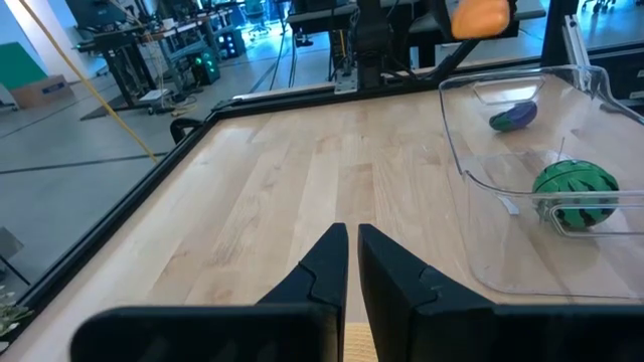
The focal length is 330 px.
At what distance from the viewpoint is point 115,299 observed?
1.096ft

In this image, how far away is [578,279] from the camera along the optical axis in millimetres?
265

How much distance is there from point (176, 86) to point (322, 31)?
316.1 cm

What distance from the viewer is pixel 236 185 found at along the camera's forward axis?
0.490m

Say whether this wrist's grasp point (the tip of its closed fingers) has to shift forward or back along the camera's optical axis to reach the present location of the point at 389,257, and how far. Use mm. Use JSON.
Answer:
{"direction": "back", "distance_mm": 31}

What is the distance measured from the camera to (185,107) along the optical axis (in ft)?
11.248

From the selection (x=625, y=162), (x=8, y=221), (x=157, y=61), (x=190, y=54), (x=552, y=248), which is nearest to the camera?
(x=552, y=248)

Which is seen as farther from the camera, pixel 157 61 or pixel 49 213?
pixel 157 61

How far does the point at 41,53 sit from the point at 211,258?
251.60 inches

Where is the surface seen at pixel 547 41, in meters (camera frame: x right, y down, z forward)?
(0.443, -0.283, 0.639)

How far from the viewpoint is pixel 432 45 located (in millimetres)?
1029

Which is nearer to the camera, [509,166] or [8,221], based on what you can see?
[509,166]

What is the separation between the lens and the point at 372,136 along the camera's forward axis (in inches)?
21.72

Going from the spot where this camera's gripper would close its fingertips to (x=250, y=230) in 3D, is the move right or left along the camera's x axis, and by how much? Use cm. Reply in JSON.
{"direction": "left", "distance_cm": 10.0}

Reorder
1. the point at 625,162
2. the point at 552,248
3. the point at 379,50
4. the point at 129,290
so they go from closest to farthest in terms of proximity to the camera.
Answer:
the point at 552,248
the point at 129,290
the point at 625,162
the point at 379,50

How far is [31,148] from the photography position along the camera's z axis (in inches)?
136.73

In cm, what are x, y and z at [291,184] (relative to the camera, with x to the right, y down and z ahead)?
(-4.8, 0.1, 46.7)

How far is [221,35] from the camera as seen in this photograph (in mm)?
4609

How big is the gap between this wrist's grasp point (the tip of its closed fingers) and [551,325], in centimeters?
7.6

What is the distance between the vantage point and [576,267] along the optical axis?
27.4 cm

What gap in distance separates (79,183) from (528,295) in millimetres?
3083

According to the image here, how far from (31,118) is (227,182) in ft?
19.300

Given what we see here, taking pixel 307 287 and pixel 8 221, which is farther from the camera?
pixel 8 221

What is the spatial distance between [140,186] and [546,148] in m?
0.596

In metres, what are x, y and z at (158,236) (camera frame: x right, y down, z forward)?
(-0.212, 0.067, 0.414)

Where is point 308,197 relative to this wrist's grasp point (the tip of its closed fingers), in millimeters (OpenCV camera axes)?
(-32, -1, 322)

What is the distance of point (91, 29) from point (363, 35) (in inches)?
159.93
